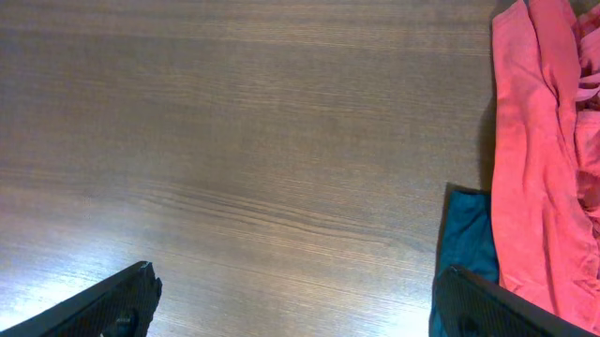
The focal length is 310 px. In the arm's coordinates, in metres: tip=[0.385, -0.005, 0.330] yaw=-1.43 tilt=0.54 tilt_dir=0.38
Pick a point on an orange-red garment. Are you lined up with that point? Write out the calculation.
Orange-red garment: pixel (534, 140)
Going straight down, the gripper lands at: (332, 215)
Gap right in the image ≈ 0.239 m
Gap up in the image ≈ 0.092 m
Image right, in the arm's axes = (cos(yaw), sin(yaw)) = (cos(-1.43), sin(-1.43)) = (0.140, -0.990)
Image up, in the arm's axes = (-sin(yaw), cos(yaw)) = (0.990, 0.140)
Move = gap right * image right + gap up * image up = 0.239 * (0.140, -0.990) + 0.092 * (0.990, 0.140) = (0.125, -0.224) m
Goal = tip + move = (0.385, -0.005) + (0.125, -0.224) = (0.510, -0.229) m
Length of the move = sqrt(0.125^2 + (-0.224)^2) = 0.257 m
Lined up (within 0.02 m)? 0.257 >= 0.02, so no
